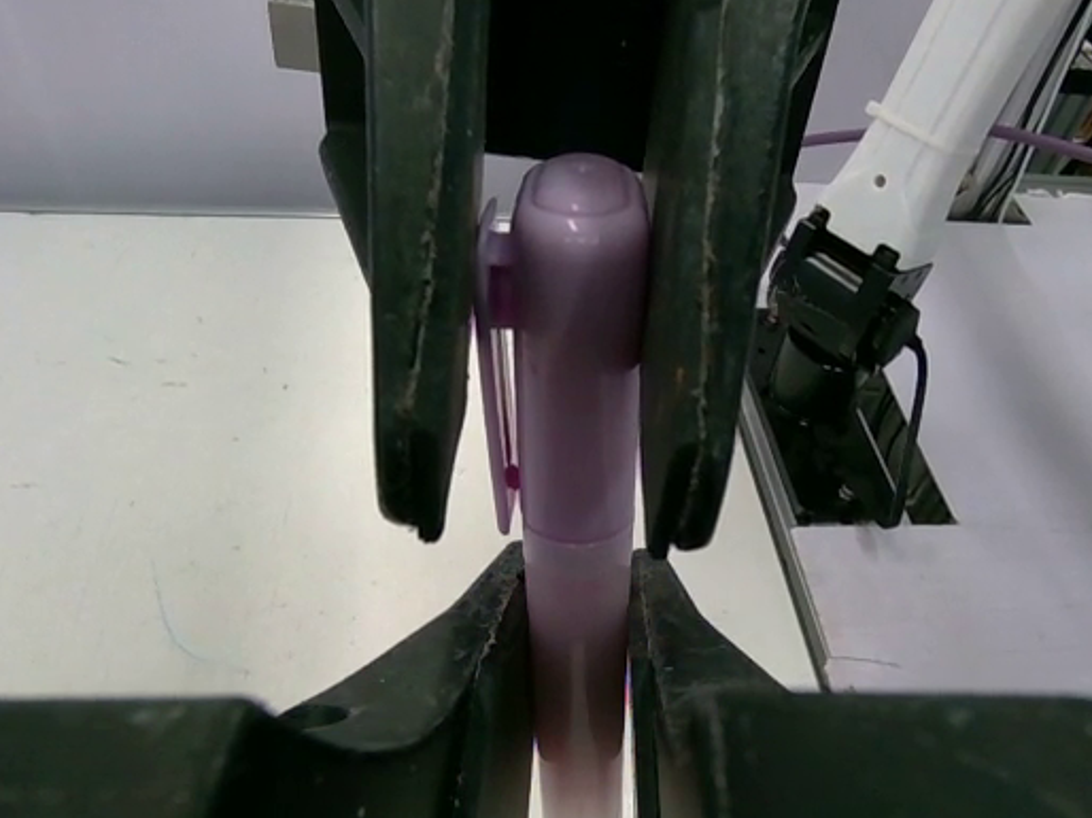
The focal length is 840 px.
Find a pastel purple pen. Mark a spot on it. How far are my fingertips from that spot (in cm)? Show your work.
Where the fingertips would meet: at (587, 565), depth ≈ 14.9 cm
Pastel purple pen: at (564, 283), depth ≈ 8.4 cm
Forward = object depth - fingertip depth = 8.4 - 14.9 = -6.5 cm
Right of the fingertips ≈ 0.0 cm
Down from the fingertips ≈ -3.6 cm
Straight-line distance = sqrt(forward^2 + right^2 + down^2) = sqrt((-6.5)^2 + 0.0^2 + (-3.6)^2) = 7.4 cm
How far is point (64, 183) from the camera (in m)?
0.669
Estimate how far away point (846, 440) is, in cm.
57.2
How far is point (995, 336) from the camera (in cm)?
69.3
